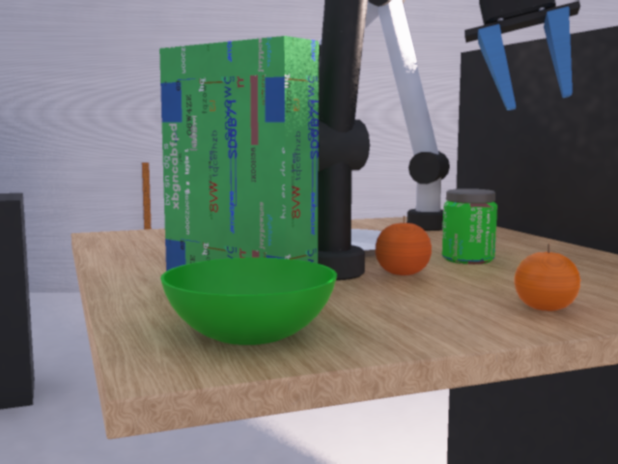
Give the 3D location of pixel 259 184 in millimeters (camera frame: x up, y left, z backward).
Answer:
(55, 57, -793)

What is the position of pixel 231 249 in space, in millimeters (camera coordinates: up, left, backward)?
(-21, 93, -835)

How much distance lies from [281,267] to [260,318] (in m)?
0.149

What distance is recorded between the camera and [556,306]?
0.733 m

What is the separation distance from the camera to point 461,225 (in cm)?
99.1

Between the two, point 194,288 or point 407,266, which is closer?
point 194,288

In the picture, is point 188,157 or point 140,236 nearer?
point 188,157

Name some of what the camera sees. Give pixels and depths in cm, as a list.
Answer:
- bowl [248,310]: 58.6 cm
- box [240,150]: 80.5 cm
- jar [469,226]: 98.7 cm

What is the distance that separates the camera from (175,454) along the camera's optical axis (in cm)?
210.5

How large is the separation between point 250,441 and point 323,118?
1557 millimetres

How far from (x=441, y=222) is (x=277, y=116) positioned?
628 millimetres

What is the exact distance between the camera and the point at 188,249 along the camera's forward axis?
883 millimetres

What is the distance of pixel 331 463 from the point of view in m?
2.052

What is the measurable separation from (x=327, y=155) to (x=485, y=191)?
26.9 centimetres

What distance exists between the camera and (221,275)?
0.731 meters

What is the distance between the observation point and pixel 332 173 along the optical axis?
2.918ft

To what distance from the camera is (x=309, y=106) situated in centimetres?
78.9

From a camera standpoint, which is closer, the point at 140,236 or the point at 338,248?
the point at 338,248
